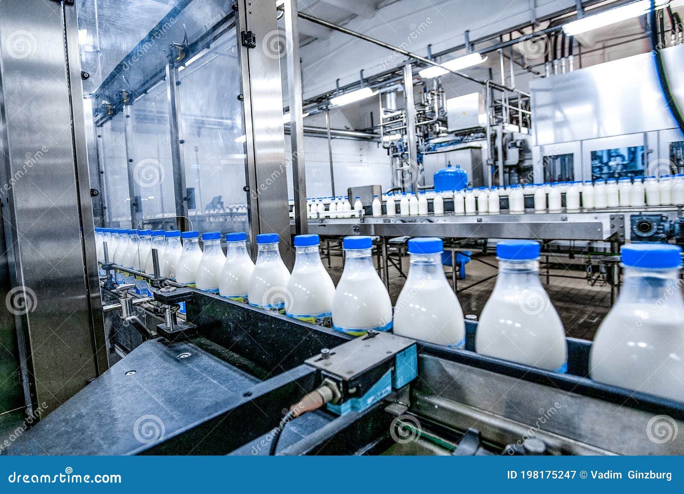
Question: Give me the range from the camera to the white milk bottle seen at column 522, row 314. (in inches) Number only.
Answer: 23.0

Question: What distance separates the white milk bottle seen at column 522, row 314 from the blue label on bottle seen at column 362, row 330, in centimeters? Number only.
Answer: 21.9

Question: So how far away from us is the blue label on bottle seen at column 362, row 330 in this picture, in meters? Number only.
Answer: 0.673

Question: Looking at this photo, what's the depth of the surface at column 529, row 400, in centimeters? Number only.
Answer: 53.6

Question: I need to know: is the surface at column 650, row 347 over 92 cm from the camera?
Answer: no

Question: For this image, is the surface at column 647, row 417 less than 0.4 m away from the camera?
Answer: no

